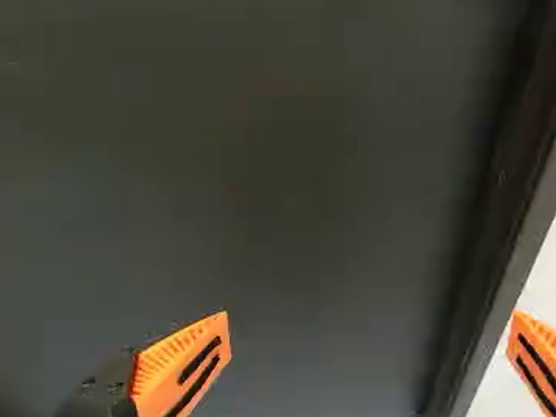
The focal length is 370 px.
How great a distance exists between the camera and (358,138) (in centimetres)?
45.1

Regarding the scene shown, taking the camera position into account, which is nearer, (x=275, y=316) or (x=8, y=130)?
(x=8, y=130)

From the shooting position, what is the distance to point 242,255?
1.833 ft

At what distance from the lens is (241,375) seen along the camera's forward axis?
2.404 ft

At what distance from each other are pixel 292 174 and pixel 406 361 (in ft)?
1.624

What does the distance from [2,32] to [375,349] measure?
676mm

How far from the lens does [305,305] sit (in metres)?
0.618

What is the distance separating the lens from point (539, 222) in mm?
381

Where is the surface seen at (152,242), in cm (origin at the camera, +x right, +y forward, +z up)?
(-16.2, 54.1, -4.7)

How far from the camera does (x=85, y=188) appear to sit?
495 mm

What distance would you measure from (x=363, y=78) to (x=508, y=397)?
0.692 meters

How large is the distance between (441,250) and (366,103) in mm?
265

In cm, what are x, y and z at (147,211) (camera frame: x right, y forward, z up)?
(-15.8, 51.3, -0.6)

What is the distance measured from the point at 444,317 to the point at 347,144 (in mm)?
398

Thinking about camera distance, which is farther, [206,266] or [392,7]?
[206,266]

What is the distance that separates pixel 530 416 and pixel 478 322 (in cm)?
42.2

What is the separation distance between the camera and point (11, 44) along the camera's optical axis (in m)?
0.413

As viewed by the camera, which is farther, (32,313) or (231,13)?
(32,313)

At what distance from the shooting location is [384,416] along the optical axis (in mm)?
859

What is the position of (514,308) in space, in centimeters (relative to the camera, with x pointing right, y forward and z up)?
(33.7, 46.9, -14.2)

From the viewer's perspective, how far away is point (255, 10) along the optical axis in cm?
38.5
